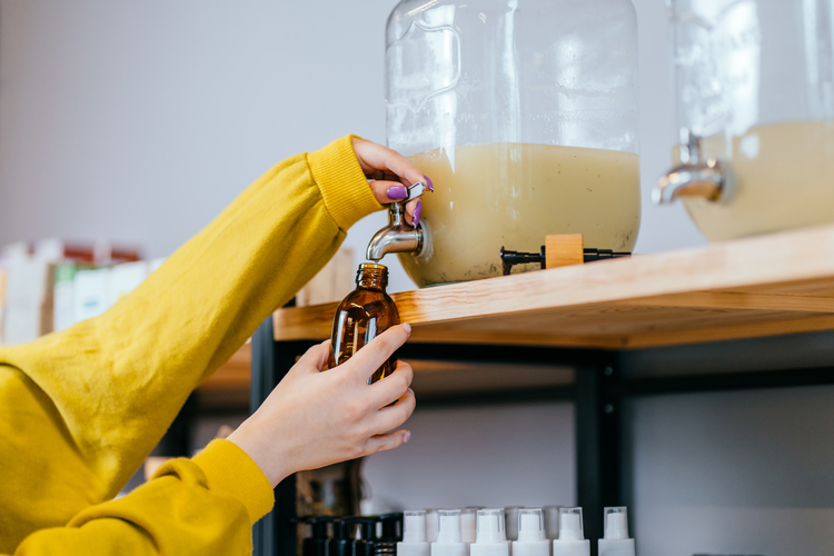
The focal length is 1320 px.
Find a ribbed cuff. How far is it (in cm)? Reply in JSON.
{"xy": [343, 182], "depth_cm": 119.5}
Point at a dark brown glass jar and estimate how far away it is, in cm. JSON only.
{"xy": [364, 318], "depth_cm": 110.4}
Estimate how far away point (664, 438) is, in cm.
142.9
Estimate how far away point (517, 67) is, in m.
1.151
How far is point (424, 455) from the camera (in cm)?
175.1
